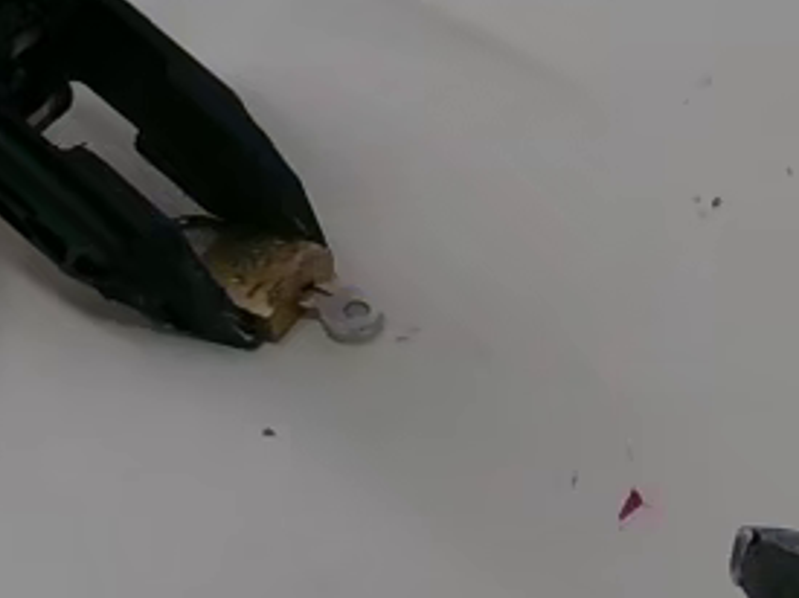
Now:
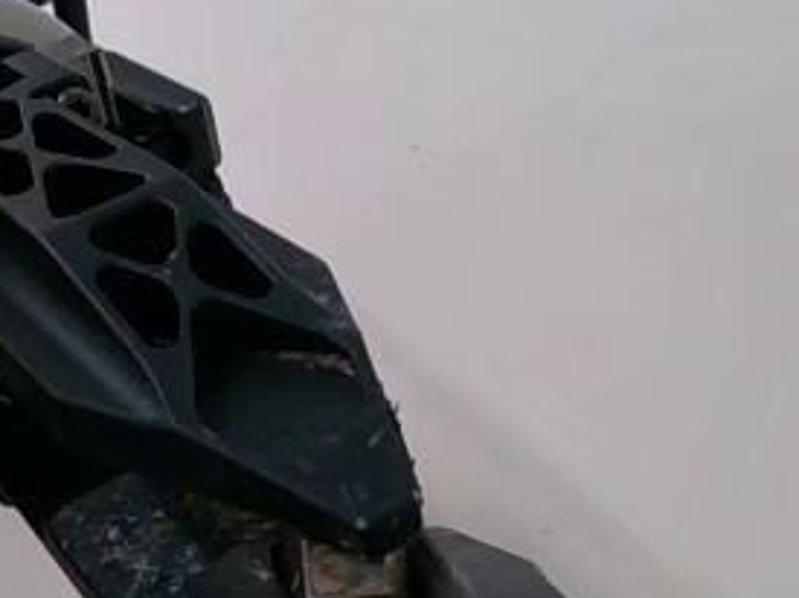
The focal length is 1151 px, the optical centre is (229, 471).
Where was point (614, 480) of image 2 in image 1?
[373, 100]
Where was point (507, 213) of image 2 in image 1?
out of view
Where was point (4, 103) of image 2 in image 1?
out of view
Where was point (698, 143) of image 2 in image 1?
out of view
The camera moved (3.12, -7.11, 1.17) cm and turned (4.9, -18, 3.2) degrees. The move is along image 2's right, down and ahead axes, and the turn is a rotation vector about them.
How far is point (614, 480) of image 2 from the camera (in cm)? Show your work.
In image 1: (373, 100)
Lens distortion: small
With the camera's turn undone = (373, 100) rotated by (-4.9, 18, -3.2) degrees = (739, 160)
Shift in y = 160 - 480 = -320 px
Pixels from centre = 160 - 471 = -311 px
Depth = (focal length · move down - pixels from centre · move ahead) / shift = (1151 · (-7.11) - (-311) · 1.17) / (-320) = (-8183.61 - (-363.87)) / (-320) = -7819.74 / (-320) = 24.4 cm
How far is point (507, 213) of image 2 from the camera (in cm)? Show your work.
In image 1: out of view, so can't triangulate
Estimated depth ≈ 31.8 cm
